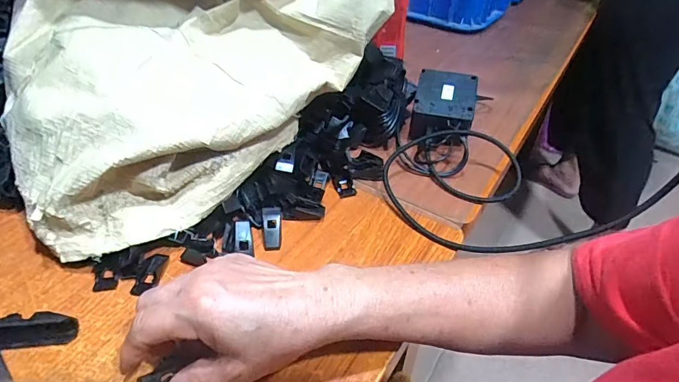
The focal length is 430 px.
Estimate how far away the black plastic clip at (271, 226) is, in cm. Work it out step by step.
Edges: (271, 207), (271, 250)
True span ≈ 4.1 cm
Span in the image = 250 - 207 = 43 px
Depth = focal length × true span / span in the image = 430 × 4.1 / 43 = 41.0 cm
